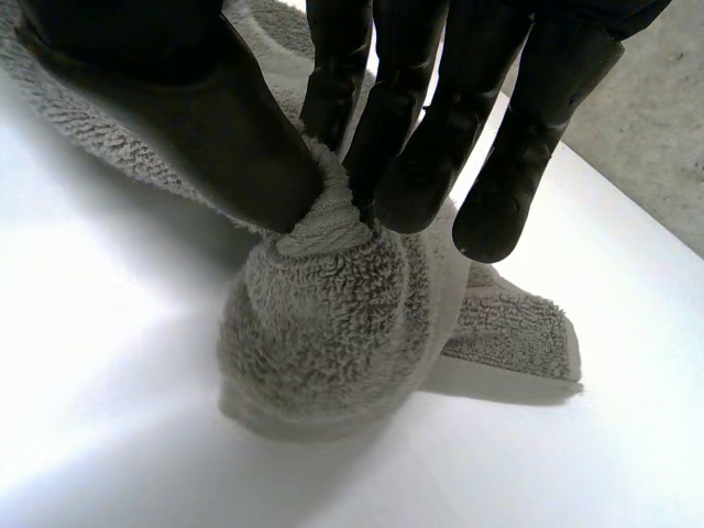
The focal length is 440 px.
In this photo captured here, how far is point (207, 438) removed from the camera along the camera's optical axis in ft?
0.474

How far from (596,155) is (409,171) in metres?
0.591

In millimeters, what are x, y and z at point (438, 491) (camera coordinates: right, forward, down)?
(35, 167, 89)

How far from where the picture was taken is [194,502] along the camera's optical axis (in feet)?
0.433

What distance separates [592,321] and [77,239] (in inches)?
12.51

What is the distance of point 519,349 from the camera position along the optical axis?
9.09 inches

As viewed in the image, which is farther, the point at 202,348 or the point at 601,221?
the point at 601,221

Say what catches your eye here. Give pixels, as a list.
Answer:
- towel (320, 319)

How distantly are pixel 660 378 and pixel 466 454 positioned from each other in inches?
7.46

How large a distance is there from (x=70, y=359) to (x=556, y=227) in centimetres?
39.4

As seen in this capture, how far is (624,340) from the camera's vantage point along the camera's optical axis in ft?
0.997

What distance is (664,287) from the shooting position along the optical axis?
1.350ft

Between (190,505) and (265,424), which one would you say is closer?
(190,505)

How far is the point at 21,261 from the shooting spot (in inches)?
6.42

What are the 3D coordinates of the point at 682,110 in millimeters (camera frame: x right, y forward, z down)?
(402, 516, -180)

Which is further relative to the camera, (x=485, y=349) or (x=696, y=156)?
(x=696, y=156)

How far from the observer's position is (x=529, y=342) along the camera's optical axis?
0.233m

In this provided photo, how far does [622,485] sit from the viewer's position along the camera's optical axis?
0.209 meters
